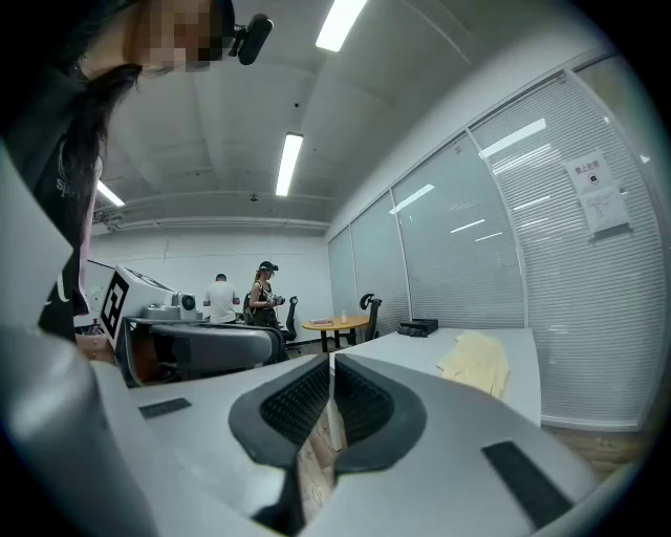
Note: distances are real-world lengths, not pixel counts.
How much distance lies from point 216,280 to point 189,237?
5.068ft

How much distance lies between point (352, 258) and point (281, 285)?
5.270ft

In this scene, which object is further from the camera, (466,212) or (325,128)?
(325,128)

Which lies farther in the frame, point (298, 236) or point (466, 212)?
point (298, 236)

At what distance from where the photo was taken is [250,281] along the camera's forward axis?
118.46 inches

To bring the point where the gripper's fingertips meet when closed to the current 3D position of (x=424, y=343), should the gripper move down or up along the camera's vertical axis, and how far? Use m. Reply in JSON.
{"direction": "down", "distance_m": 0.405}

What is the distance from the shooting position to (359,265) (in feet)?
8.321

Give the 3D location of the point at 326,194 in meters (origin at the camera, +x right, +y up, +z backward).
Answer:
(-0.228, 1.840, -3.536)

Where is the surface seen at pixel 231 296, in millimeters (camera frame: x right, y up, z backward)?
(-1662, -384, -2233)

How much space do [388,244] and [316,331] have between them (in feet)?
7.770

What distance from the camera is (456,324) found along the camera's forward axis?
1145 millimetres

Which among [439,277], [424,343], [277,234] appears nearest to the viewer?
[424,343]

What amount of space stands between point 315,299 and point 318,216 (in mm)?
1970

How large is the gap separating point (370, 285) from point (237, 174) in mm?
3356

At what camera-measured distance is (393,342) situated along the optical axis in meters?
1.012

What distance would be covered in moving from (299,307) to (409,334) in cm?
254.1

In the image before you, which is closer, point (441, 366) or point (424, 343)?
point (441, 366)

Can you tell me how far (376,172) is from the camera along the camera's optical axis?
6.609ft

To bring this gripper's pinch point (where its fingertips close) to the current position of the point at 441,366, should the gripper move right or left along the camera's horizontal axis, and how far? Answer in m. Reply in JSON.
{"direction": "right", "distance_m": 0.458}

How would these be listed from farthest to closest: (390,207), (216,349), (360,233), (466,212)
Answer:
(360,233)
(390,207)
(466,212)
(216,349)

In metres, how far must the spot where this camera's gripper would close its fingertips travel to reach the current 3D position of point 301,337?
3.376

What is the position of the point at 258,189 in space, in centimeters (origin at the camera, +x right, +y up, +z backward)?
(-176.1, 187.7, -314.9)

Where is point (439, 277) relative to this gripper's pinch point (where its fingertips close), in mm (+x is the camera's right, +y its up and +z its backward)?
(960, 4, -1203)

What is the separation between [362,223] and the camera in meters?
2.432

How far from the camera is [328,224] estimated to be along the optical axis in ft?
11.469

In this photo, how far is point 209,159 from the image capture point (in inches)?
83.15

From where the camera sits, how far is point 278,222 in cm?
302.3
